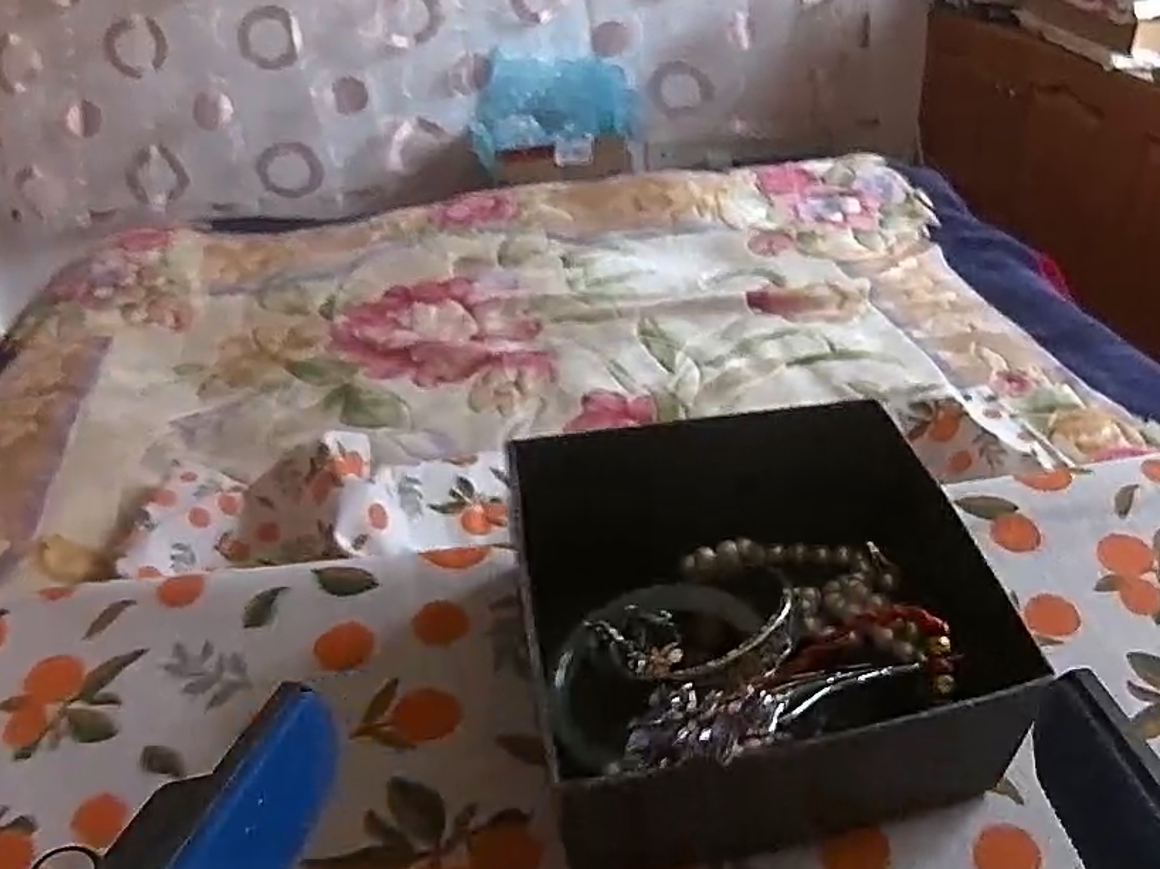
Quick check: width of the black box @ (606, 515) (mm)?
My estimate is 141 millimetres.

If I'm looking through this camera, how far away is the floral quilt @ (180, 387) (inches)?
Looks like 35.9 inches.

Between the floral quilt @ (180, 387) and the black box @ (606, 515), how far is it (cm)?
Best guess: 85.3 centimetres.

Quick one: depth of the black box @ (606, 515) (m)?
Its depth is about 0.287 metres.

